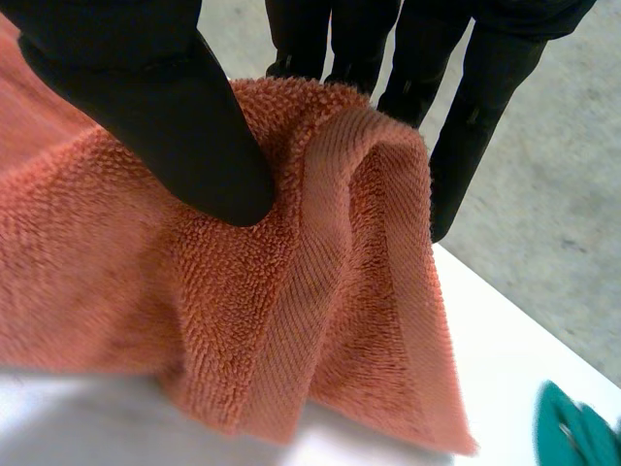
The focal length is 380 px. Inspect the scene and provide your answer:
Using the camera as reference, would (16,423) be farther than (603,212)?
No

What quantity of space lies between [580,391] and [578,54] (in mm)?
386

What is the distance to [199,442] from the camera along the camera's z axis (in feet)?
0.433

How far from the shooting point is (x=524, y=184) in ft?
1.643

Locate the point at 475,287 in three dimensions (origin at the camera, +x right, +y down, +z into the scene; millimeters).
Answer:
(213, 73, 481)

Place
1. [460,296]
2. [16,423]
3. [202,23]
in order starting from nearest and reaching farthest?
[16,423] → [460,296] → [202,23]

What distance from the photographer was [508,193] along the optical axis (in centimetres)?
51.0

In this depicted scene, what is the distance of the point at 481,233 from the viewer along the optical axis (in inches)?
21.02

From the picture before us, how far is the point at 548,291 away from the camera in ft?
1.667

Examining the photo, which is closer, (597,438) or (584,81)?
(597,438)

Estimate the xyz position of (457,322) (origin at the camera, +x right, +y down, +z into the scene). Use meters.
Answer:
(0.140, 0.087, 0.355)

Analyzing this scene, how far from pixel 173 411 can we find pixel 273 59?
0.608 metres

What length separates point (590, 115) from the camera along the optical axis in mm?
458

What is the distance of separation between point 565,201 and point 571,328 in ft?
0.559

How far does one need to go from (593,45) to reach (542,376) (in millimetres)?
384

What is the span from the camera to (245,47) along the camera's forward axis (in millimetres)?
653

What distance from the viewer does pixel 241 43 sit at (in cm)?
65.5

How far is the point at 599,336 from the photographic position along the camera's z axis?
491mm

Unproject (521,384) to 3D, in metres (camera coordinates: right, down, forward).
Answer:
(0.182, 0.131, 0.321)

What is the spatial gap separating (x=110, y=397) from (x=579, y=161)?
0.549 m

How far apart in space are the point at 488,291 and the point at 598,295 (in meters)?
0.135

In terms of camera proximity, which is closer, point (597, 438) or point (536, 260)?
point (597, 438)

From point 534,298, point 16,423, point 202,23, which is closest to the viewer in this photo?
point 16,423
